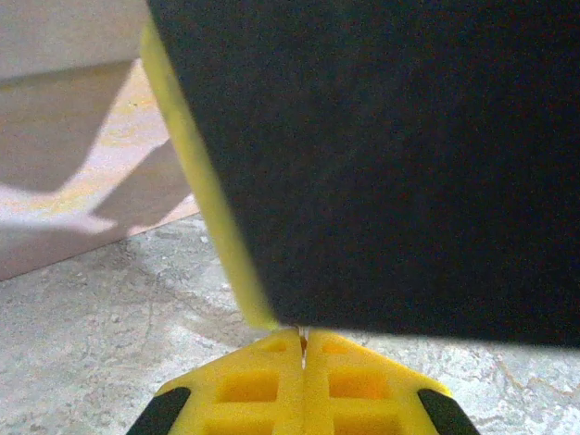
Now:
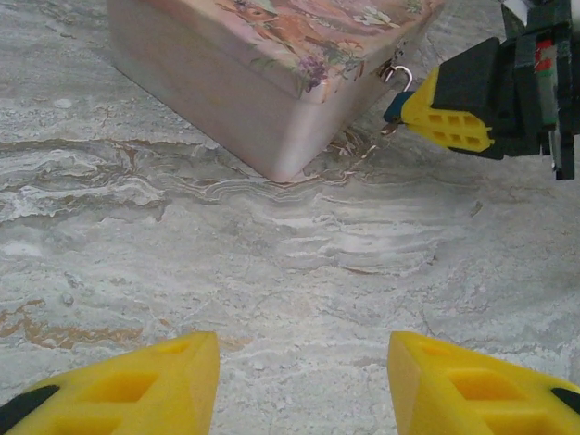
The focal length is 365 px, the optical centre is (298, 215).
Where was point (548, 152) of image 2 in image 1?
moved
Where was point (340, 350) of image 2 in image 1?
out of view
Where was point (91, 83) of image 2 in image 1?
out of view
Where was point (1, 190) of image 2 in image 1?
out of view
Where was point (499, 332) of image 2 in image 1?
out of view
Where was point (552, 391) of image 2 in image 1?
on the gripper
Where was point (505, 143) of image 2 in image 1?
moved
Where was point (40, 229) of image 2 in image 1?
out of view
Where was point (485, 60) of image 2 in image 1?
moved
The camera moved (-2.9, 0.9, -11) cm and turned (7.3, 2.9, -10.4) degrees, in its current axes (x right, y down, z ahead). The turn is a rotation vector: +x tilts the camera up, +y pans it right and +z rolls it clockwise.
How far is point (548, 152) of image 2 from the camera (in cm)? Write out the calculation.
In image 1: it moved, so can't triangulate
Depth ~ 22.7 cm
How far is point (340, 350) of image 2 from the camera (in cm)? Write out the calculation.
In image 1: out of view, so can't triangulate
Depth ~ 20.1 cm
